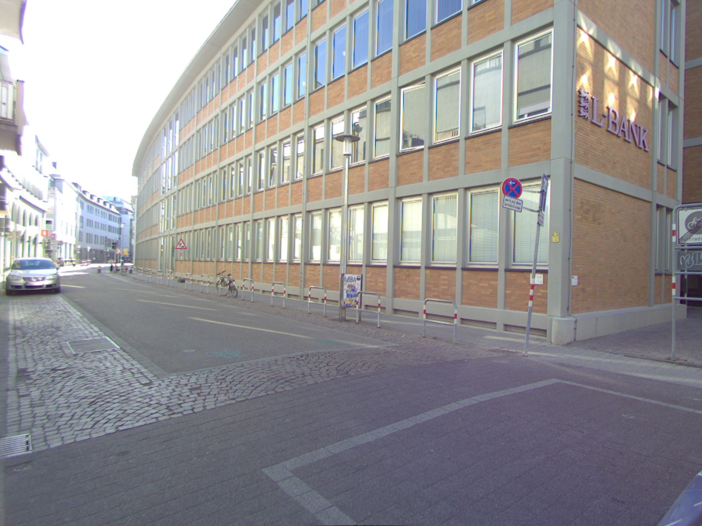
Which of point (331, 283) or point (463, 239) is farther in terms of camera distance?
point (331, 283)

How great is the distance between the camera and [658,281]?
12475 millimetres

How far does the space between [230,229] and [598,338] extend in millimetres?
19485

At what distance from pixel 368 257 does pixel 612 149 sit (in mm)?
7283

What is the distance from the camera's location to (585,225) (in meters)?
9.60

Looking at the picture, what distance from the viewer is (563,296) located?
8912mm

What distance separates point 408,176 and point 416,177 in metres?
0.36

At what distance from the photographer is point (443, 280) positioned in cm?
1152

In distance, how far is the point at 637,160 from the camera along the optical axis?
37.3ft

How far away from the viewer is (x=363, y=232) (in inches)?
555

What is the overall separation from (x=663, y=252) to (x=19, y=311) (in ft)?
60.8

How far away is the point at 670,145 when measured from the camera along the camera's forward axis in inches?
511

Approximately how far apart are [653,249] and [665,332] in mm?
2983

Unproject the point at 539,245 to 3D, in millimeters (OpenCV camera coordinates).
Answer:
(3406, -299, 7770)

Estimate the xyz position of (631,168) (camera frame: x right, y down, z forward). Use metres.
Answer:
(7.35, -2.38, 11.20)

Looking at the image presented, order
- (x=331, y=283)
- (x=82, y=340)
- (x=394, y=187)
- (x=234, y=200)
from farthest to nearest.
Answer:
1. (x=234, y=200)
2. (x=331, y=283)
3. (x=394, y=187)
4. (x=82, y=340)

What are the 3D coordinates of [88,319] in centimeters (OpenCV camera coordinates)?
(-628, 130, 1062)

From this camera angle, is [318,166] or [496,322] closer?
[496,322]

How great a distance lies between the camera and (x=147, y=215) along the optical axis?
47.7m

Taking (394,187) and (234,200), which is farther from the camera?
(234,200)

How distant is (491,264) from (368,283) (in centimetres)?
455

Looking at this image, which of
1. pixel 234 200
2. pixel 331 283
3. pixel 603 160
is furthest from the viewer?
pixel 234 200

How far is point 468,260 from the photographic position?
36.1ft
